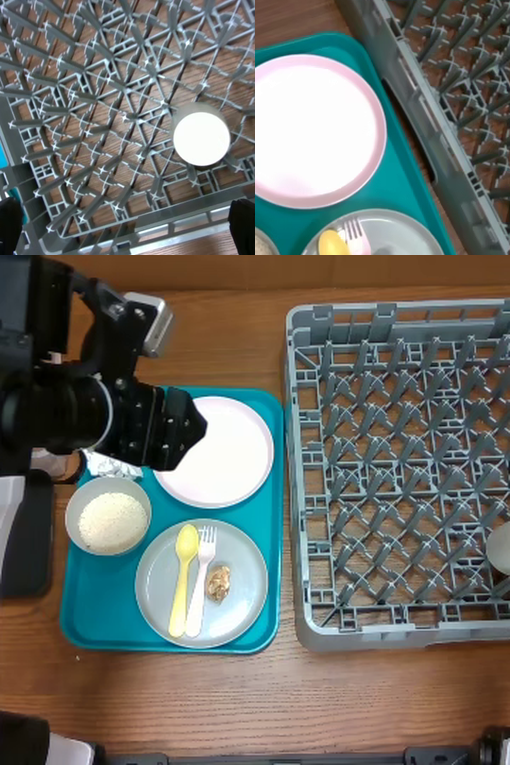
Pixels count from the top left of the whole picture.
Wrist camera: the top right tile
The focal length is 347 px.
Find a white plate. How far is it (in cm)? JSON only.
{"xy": [303, 130], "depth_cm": 42.1}
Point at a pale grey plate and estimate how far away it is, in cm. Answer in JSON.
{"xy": [430, 254], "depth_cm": 44.2}
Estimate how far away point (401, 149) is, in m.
0.45
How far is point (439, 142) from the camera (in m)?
0.39
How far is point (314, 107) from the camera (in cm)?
42.8
